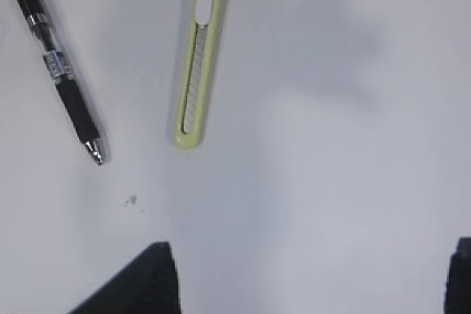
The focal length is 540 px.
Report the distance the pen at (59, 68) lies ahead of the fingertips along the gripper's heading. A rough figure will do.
about 0.21 metres
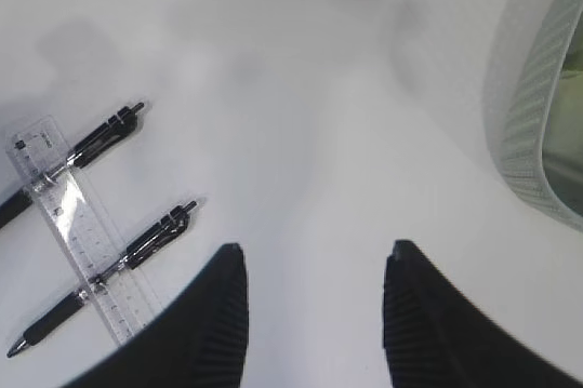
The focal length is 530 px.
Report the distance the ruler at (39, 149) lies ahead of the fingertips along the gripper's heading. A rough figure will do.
about 0.22 metres
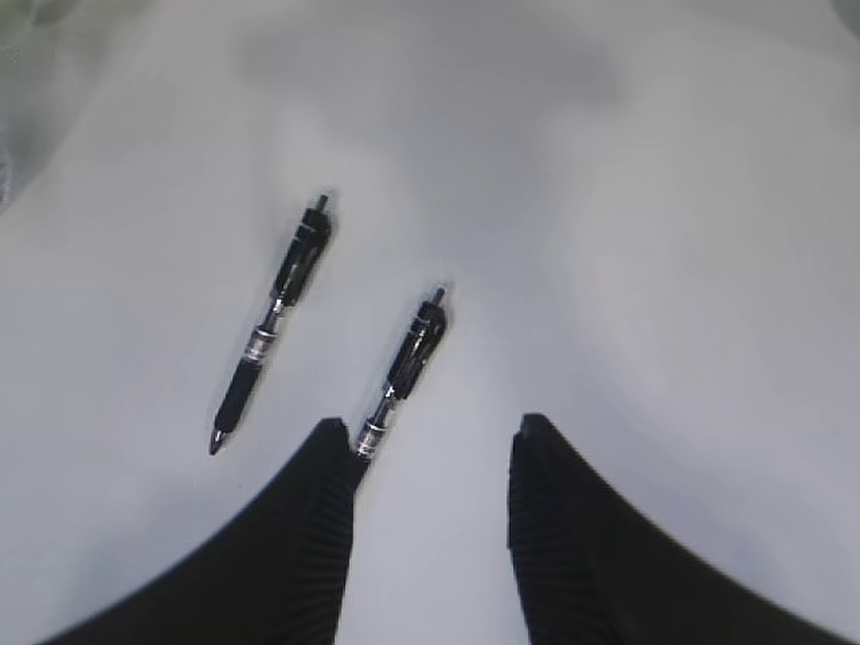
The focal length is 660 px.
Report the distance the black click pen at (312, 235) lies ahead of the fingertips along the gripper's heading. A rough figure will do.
about 0.21 metres
